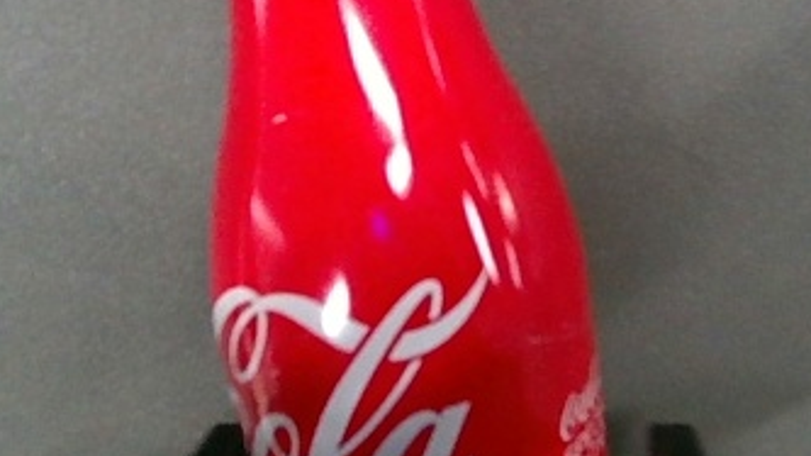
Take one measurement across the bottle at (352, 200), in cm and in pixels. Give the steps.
True size ≈ 4.5 cm
Endpoints: (213, 219), (556, 173)
Size in pixels = √((556 - 213)² + (219 - 173)²) = 346 px
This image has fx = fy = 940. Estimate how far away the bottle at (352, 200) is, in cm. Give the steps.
Distance from the camera = focal length · true size / size in pixels = 940 · 4.5 / 346 = 12.2 cm
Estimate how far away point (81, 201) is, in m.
0.147
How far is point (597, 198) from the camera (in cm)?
15.4
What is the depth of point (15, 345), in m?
0.152
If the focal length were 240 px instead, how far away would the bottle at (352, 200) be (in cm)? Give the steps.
Distance from the camera = focal length · true size / size in pixels = 240 · 4.5 / 346 = 3.1 cm
